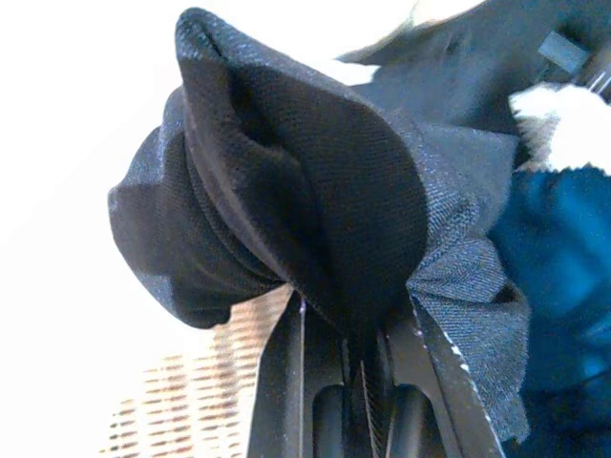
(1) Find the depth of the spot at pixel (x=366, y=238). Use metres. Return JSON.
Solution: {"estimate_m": 0.083}
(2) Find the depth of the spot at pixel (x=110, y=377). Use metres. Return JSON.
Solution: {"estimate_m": 0.192}
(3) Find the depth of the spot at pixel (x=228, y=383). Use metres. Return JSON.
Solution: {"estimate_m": 0.209}
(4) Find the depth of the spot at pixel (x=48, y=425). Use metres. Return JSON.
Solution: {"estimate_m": 0.180}
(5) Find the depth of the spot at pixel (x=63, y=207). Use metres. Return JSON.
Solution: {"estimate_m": 0.196}
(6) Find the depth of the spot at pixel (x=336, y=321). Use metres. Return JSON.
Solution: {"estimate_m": 0.084}
